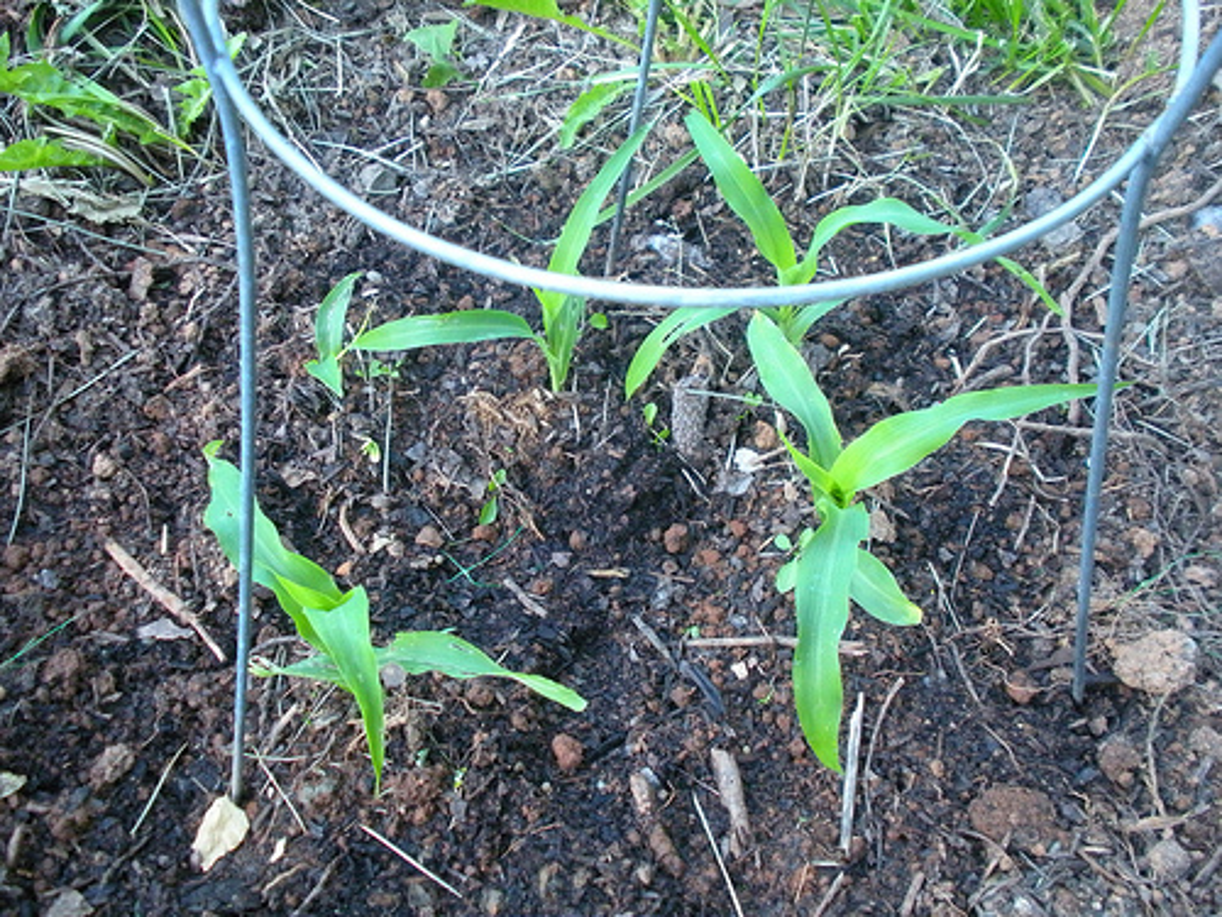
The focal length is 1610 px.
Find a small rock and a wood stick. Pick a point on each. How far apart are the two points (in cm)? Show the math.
Small rock: at (1159, 663), depth ≈ 61.0 cm
Wood stick: at (162, 595), depth ≈ 63.2 cm
Difference across the image ≈ 38.5 cm
Depth difference = 63.2 - 61.0 = 2.2 cm
Distance = √(difference across the image² + depth difference²) = √(38.5² + 2.2²) = 38.6 cm
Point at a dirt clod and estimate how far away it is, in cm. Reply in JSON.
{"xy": [1015, 817], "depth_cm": 58.6}
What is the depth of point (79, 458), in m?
0.67
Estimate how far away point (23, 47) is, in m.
0.78
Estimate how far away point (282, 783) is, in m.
0.59
